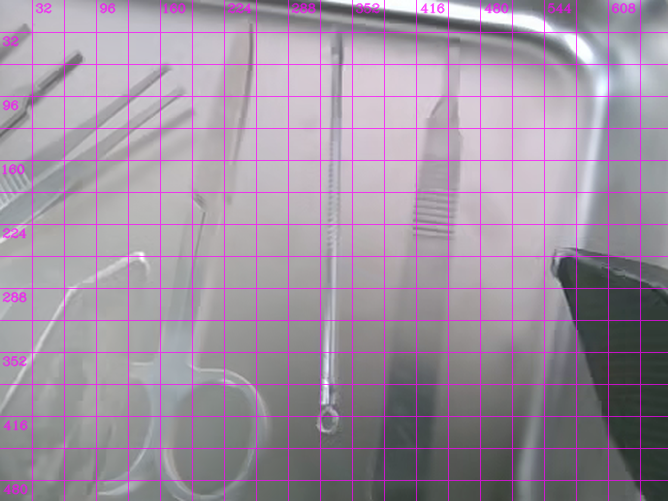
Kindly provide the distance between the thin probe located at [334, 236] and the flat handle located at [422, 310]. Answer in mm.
About 25 mm.
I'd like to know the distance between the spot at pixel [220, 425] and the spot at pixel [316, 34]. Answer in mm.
About 107 mm.
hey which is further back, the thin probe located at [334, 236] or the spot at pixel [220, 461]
The thin probe located at [334, 236].
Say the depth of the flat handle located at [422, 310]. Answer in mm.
About 120 mm.
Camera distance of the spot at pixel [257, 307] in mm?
About 122 mm.
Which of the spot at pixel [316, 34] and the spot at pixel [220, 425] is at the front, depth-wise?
The spot at pixel [220, 425].
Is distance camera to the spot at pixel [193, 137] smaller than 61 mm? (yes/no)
No.
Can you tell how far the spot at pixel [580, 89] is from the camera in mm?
About 139 mm.
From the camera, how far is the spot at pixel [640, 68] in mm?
About 126 mm.
